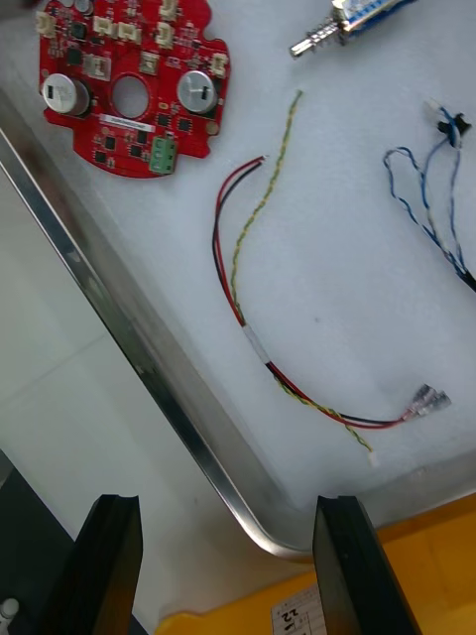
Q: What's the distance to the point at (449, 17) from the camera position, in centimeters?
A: 16.9
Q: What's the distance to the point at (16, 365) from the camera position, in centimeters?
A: 24.8
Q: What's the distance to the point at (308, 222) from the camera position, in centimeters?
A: 19.7
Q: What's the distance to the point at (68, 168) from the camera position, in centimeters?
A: 20.6
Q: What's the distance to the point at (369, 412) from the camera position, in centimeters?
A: 21.7
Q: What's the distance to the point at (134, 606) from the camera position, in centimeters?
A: 28.2
